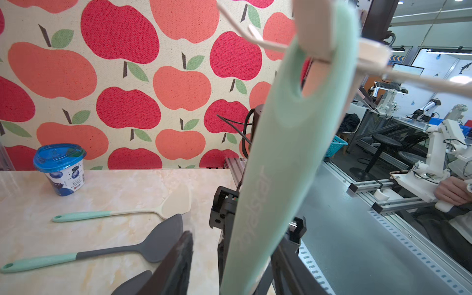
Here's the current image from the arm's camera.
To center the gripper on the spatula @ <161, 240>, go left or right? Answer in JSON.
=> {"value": "left"}
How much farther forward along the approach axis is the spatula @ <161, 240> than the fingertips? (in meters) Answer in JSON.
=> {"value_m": 0.176}
